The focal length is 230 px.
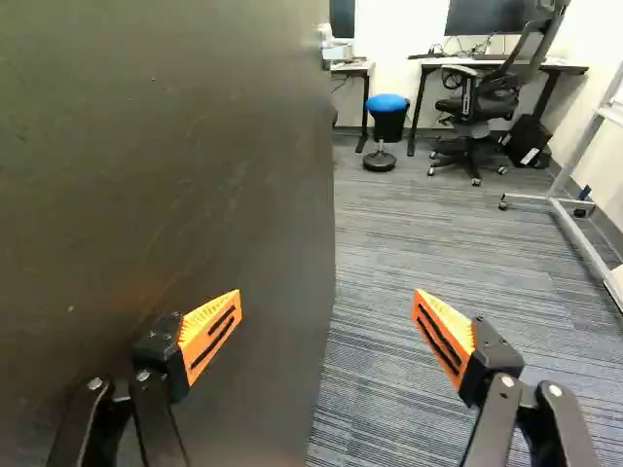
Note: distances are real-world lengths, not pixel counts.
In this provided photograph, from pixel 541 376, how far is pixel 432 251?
0.729 meters

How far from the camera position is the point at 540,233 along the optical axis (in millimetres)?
1457

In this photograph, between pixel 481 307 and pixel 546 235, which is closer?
pixel 481 307

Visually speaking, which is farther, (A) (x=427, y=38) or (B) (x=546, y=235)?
(A) (x=427, y=38)

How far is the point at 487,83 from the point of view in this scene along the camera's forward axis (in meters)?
1.531

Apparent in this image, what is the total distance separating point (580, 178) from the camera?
65.14 inches

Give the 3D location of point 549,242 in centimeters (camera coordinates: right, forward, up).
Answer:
(140.3, 138.9, 0.6)

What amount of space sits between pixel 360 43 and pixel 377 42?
168mm

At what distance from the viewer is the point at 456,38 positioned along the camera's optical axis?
2.114 m

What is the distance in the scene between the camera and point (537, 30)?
129.6cm

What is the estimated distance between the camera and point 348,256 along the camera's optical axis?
141.4 centimetres

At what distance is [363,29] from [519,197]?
7.120ft

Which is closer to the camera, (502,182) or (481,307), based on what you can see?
(481,307)

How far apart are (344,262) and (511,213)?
1.277 m

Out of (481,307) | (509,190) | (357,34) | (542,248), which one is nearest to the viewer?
(481,307)

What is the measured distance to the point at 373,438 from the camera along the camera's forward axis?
0.781 meters

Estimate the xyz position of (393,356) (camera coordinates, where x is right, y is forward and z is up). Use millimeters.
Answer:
(309, 970, -475)

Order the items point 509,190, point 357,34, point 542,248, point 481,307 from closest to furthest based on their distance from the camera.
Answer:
1. point 481,307
2. point 542,248
3. point 509,190
4. point 357,34

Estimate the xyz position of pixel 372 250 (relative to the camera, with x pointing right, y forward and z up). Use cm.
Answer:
(32.3, 143.9, -4.1)

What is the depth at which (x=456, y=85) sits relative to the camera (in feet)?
7.368

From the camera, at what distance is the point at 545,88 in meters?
2.071

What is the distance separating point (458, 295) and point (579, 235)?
0.818 m

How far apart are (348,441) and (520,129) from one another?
2.939m
